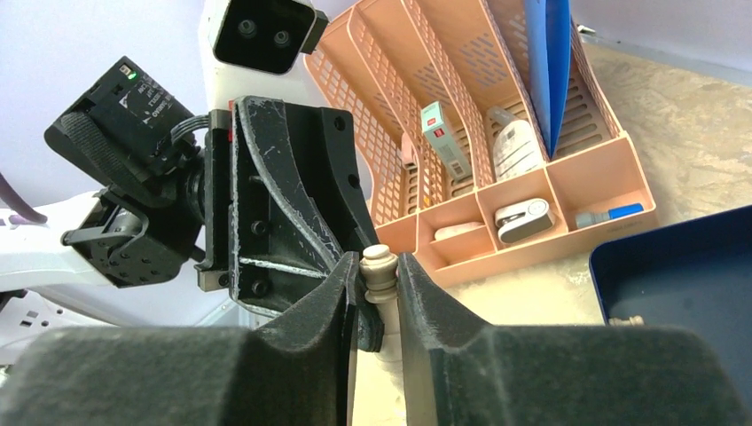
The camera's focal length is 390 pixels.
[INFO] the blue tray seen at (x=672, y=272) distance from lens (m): 0.36
